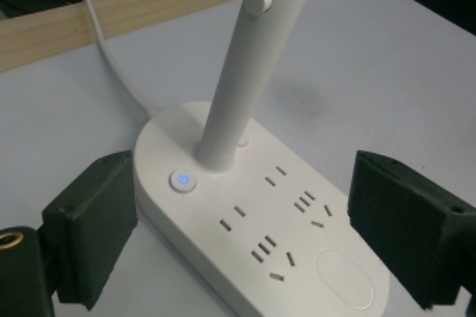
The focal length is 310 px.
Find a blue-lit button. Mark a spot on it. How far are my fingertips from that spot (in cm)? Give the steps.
Where the fingertips would meet: pixel (240, 169), depth: about 11.4 cm
Blue-lit button: pixel (183, 180), depth: about 18.0 cm
Ahead = object depth - fingertip depth = 18.0 - 11.4 = 6.6 cm
Right of the fingertips: about -2.8 cm
Down from the fingertips: about 1.1 cm
Total distance = sqrt(ahead^2 + right^2 + down^2) = sqrt(6.6^2 + (-2.8)^2 + 1.1^2) = 7.3 cm
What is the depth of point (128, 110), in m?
0.244
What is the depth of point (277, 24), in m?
0.111
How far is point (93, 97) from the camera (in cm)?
24.4
